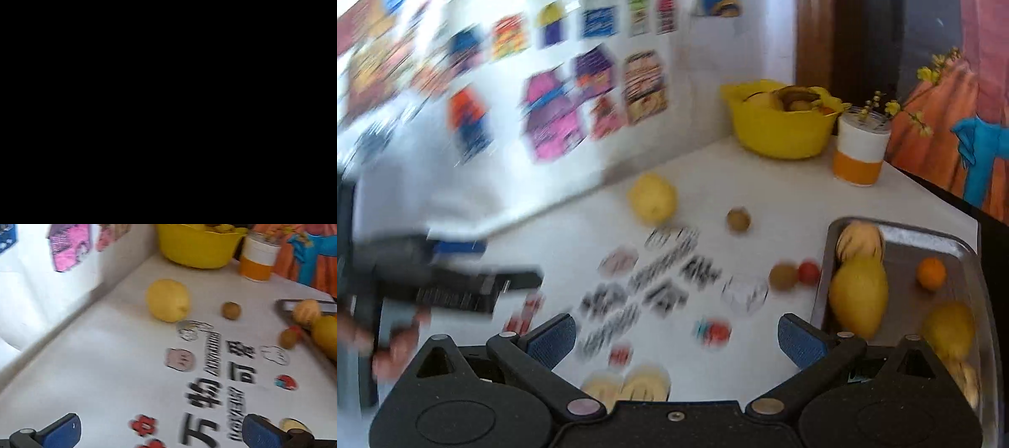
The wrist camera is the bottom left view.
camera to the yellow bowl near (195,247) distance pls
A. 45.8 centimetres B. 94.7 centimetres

A

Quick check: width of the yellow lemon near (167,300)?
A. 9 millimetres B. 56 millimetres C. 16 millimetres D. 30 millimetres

B

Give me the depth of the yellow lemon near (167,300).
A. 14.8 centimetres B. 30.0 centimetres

B

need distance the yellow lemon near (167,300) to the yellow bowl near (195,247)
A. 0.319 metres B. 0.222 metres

B

